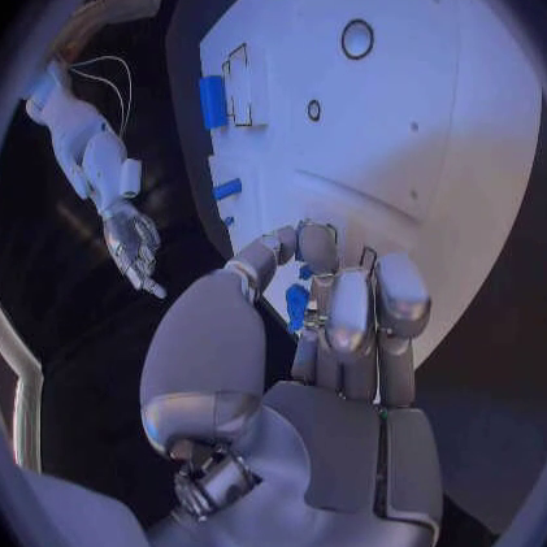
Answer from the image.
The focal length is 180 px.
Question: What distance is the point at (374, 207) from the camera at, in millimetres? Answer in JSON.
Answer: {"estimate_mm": 106}

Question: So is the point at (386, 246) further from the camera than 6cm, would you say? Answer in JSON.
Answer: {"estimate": true}

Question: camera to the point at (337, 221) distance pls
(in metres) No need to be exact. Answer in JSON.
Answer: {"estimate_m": 0.14}

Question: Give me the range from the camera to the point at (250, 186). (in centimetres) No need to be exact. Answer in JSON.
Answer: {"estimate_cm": 23}

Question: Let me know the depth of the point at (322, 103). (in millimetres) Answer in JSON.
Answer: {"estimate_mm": 99}

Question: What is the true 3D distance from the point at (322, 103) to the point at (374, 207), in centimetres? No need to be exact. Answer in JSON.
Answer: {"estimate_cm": 7}

